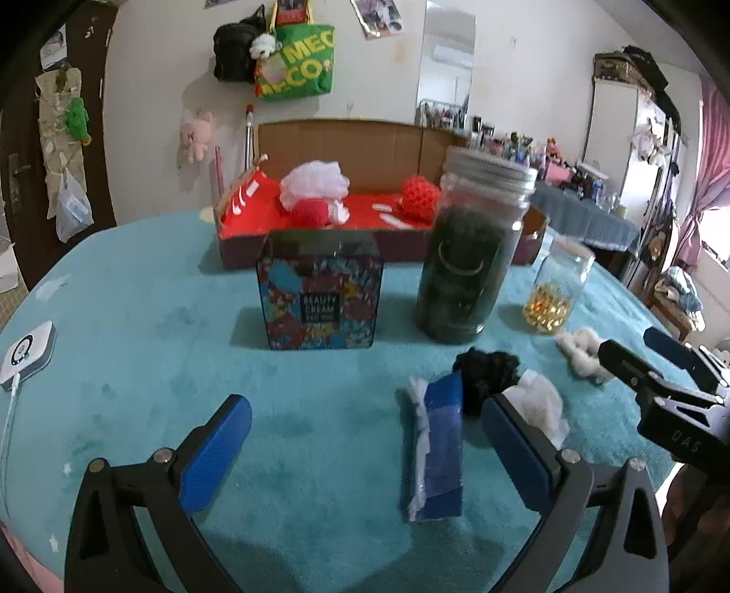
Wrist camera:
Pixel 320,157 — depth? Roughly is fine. 41cm
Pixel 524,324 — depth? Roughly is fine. 22cm
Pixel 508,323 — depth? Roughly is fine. 22cm
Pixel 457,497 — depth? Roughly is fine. 9cm
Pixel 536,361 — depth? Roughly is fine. 18cm
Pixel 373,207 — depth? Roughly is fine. 41cm
